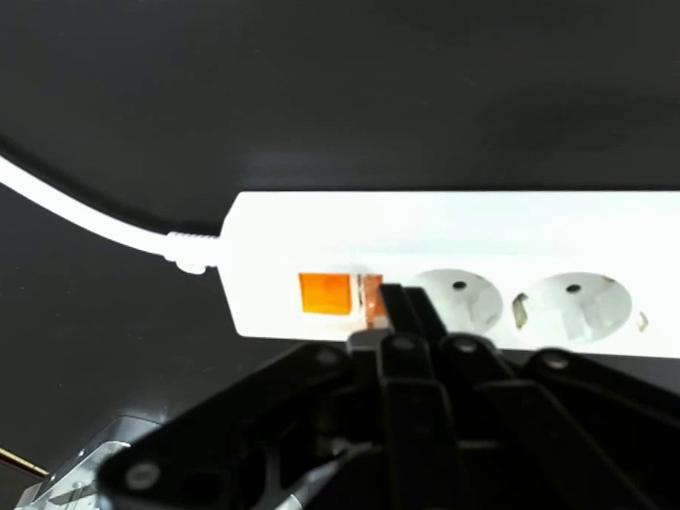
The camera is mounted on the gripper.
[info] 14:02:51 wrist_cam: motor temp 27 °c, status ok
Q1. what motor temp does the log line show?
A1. 27 °c

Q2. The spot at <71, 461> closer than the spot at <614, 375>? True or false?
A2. False

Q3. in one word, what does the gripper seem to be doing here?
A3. switching

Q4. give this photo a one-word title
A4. electricity

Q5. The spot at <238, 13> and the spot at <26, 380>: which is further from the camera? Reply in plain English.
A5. The spot at <26, 380> is more distant.

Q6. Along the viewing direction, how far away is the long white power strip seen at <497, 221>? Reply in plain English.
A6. Around 20.2cm.

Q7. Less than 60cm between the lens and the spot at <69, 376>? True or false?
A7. True

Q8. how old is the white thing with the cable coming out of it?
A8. can't tell from a photo

